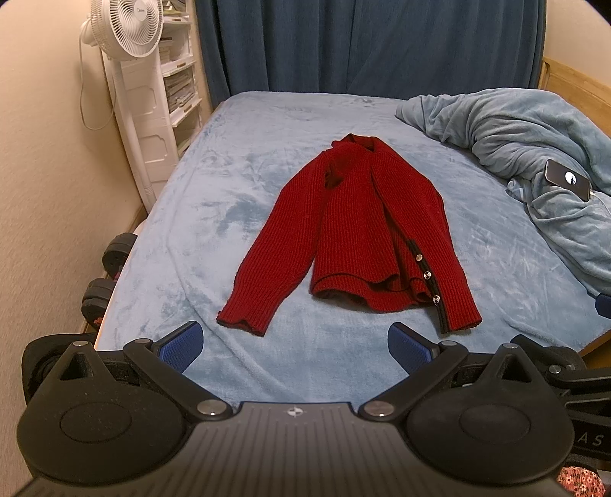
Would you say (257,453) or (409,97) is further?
(409,97)

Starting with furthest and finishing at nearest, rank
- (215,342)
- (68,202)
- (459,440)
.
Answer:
1. (68,202)
2. (215,342)
3. (459,440)

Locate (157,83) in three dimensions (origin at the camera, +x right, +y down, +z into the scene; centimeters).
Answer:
(-54.9, -67.8, 85.8)

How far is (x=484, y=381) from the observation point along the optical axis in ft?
0.210

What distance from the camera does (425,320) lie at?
1.311 feet

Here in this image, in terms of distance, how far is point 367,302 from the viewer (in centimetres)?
41.9

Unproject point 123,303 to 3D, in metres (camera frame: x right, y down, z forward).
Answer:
(-0.292, 0.079, 0.405)

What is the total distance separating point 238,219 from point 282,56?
3.770ft

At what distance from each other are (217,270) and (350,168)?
1.307 ft

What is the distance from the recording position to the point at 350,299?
42.1cm

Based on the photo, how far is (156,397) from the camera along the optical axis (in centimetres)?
6.0

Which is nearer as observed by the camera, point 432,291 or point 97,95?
point 432,291

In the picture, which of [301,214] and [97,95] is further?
[97,95]

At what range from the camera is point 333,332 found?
385mm

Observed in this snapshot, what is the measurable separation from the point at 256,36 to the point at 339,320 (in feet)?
4.640

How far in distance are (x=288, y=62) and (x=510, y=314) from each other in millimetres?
1453

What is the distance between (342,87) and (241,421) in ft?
5.350

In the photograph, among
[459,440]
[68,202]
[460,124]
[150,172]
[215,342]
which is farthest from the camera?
[150,172]

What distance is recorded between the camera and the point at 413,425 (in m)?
0.053

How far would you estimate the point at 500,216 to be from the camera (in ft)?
1.978

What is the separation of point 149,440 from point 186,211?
0.599m

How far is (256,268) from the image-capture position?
17.62 inches

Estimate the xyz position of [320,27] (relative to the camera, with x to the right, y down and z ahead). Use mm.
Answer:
(114, -1164, 1091)
